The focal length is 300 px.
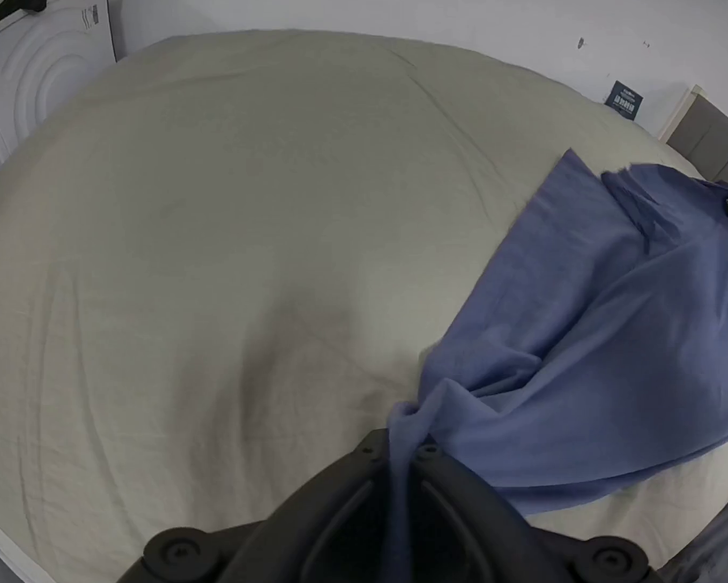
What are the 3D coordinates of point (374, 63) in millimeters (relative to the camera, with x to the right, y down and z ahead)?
(6, -399, 436)

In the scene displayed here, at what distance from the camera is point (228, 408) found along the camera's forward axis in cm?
13.8

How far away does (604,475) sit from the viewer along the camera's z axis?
4.52 inches

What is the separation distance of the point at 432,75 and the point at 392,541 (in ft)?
1.924

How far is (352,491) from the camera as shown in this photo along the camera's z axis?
7.1cm

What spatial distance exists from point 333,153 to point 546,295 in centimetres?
21.1

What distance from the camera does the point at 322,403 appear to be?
144 millimetres

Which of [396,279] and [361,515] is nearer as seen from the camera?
[361,515]

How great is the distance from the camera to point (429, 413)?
12.1cm

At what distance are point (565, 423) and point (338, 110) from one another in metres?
0.355

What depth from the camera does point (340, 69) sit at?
1.292 ft

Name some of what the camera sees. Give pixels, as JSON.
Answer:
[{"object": "white panel", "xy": [47, 59]}]

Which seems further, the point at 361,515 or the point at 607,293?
the point at 607,293

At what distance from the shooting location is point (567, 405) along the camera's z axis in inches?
5.41

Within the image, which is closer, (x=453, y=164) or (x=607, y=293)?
(x=607, y=293)

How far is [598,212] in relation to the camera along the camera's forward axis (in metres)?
0.253

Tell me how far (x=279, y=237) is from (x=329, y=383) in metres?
0.102

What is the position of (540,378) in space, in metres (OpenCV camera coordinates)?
(0.094, 0.047, 0.140)
